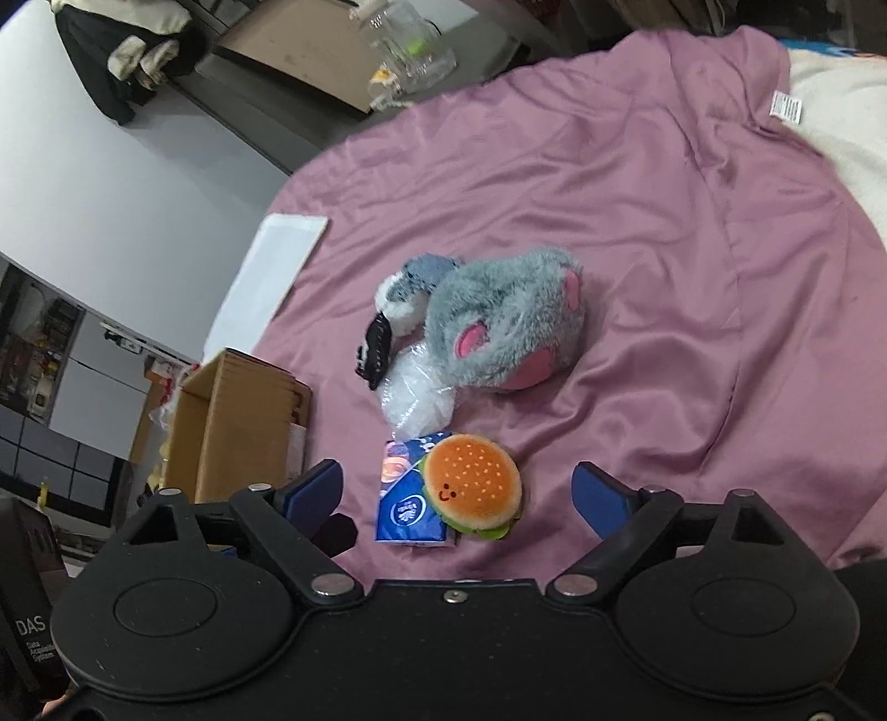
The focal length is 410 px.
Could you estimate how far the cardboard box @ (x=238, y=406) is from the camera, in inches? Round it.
12
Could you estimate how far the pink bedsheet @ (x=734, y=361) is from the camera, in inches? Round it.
7
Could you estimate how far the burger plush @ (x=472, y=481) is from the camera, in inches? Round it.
8
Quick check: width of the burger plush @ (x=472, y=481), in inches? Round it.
2
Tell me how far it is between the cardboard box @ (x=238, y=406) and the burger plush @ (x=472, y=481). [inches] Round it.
9
